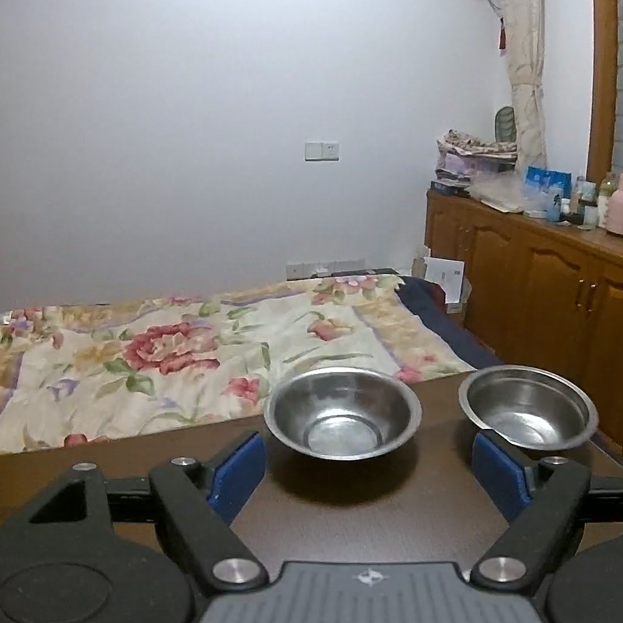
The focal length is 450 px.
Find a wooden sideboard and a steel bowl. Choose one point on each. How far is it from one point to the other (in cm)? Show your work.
Wooden sideboard: pixel (574, 303), depth ~ 141.5 cm
Steel bowl: pixel (326, 412), depth ~ 40.4 cm
Gap across the image ~ 74.0 cm
Depth gap = 141.5 - 40.4 = 101.1 cm
Straight-line distance = sqrt(gap across the image**2 + depth gap**2) = sqrt(74.0**2 + 101.1**2) = 125.3 cm
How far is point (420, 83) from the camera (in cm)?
195.7
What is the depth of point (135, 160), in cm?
161.2
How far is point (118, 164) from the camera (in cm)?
158.6
